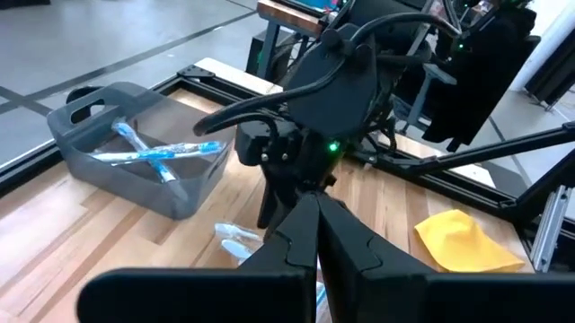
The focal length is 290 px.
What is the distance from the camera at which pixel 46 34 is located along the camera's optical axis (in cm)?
232.0

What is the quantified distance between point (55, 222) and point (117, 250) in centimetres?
7.7

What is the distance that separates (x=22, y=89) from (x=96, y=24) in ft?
4.27

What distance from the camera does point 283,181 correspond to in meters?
0.29

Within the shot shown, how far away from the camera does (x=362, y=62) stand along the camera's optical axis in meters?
0.20

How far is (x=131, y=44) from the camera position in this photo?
2.61 metres

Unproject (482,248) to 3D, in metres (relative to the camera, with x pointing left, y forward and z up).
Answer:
(-0.295, 0.438, -0.128)

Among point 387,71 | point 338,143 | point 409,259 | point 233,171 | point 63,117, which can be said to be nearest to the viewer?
point 409,259

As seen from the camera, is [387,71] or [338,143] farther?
[338,143]

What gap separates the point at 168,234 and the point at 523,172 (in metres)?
3.51

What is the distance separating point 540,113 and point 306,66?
5.47 meters

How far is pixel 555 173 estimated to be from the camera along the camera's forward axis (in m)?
0.50

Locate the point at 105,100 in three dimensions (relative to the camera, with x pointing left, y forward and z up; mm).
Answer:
(260, 408, 91)

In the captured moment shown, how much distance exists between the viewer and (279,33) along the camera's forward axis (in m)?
1.60

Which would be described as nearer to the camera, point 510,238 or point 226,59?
point 510,238

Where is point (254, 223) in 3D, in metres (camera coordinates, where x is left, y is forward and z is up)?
(0.047, 0.396, -0.082)

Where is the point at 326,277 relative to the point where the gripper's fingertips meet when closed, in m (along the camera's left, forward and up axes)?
(-0.001, -0.022, -0.015)

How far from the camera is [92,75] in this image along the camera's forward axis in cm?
207.3

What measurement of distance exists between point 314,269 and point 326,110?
0.16m

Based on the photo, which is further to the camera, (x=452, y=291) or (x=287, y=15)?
(x=287, y=15)

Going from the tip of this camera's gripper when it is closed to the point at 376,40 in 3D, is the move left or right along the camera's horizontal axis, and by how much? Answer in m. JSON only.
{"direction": "right", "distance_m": 0.066}

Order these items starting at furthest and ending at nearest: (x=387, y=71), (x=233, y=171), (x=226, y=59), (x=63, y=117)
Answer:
(x=226, y=59) > (x=233, y=171) > (x=63, y=117) > (x=387, y=71)

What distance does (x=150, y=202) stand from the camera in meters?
0.36

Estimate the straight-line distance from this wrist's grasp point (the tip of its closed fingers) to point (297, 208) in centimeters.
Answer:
1.8

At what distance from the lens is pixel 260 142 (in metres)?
0.26

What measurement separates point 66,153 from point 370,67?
1.196 feet

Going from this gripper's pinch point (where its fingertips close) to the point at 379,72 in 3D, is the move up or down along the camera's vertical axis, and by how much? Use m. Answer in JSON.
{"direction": "up", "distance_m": 0.098}
